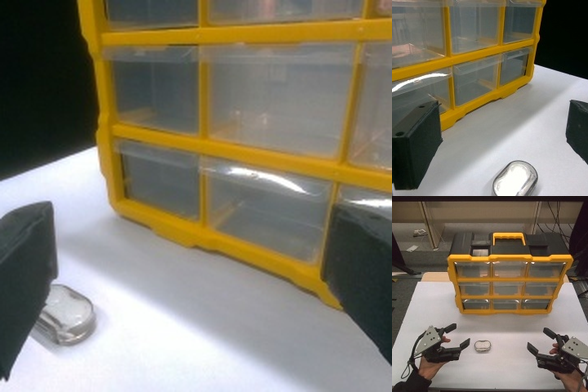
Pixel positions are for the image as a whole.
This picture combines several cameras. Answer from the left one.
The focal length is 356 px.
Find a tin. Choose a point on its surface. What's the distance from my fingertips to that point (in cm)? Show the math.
Where the fingertips would meet: at (184, 223), depth ≈ 11.2 cm
Tin: at (64, 317), depth ≈ 28.1 cm
Ahead = object depth - fingertip depth = 28.1 - 11.2 = 16.9 cm
Right of the fingertips ≈ -8.1 cm
Down from the fingertips ≈ 8.7 cm
Total distance = √(ahead² + right² + down²) = √(16.9² + (-8.1)² + 8.7²) = 20.7 cm
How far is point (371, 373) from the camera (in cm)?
23.9
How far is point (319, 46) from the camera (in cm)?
23.3
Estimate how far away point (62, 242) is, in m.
0.409
